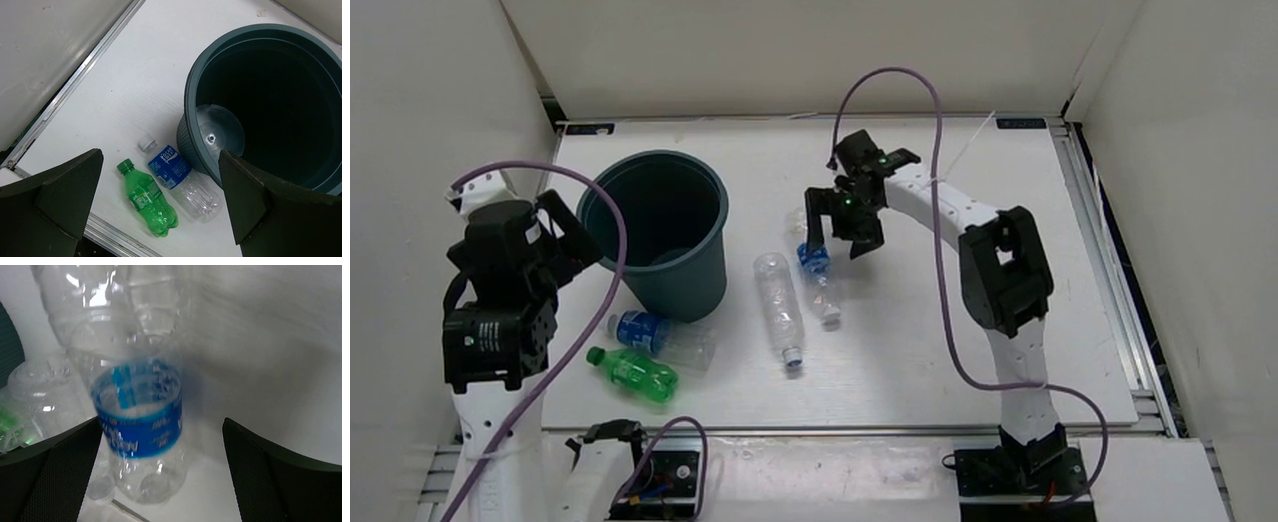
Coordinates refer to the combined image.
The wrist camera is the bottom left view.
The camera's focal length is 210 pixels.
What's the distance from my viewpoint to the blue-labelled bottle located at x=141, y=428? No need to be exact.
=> Depth: 11 centimetres.
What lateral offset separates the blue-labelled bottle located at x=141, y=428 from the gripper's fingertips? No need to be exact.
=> Estimate: 1 centimetre to the left.
